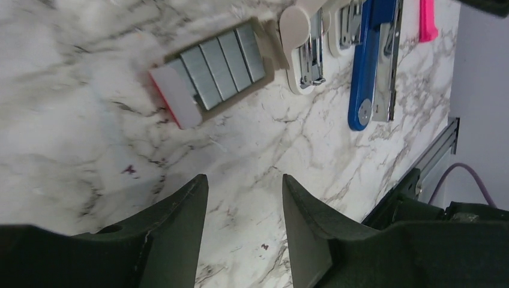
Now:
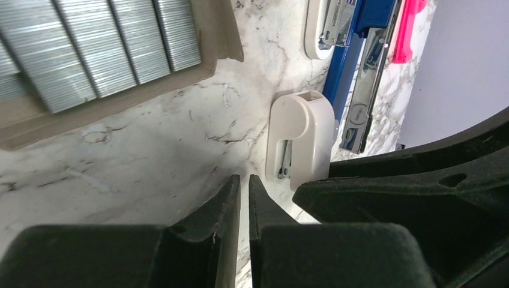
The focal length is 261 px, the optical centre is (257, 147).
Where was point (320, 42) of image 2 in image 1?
[340, 45]
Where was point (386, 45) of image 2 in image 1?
[397, 34]
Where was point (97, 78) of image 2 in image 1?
[221, 91]
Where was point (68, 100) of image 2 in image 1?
[211, 103]
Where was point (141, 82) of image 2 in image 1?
[238, 90]
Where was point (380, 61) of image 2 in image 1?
[394, 47]
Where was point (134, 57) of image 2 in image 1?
[235, 78]
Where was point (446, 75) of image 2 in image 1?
[490, 40]
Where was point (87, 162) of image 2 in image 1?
[217, 136]
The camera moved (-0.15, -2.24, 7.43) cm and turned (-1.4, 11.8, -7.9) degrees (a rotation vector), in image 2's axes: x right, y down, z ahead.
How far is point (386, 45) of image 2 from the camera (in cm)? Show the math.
In image 1: (397, 34)
Lens distortion: small
Without the rotation = (397, 34) rotated by (1.4, -11.8, 7.9) degrees = (348, 52)
Shift in x = 348 - 386 = -38 px
Pixels from centre = 348 - 257 = 91 px
Depth = (focal length * move right - pixels from centre * move ahead) / shift = (261 * (-0.15) - 91 * 7.43) / (-38) = (-39.15 - 676.13) / (-38) = -715.28 / (-38) = 18.8 cm
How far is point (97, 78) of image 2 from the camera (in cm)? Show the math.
In image 1: (221, 91)
Lens distortion: small
Without the rotation = (221, 91) rotated by (1.4, -11.8, 7.9) degrees = (173, 73)
Shift in x = 173 - 97 = 76 px
Pixels from centre = 173 - 257 = -84 px
Depth = (focal length * move right - pixels from centre * move ahead) / shift = (261 * (-0.15) - (-84) * 7.43) / 76 = (-39.15 - (-624.12)) / 76 = 584.97 / 76 = 7.7 cm
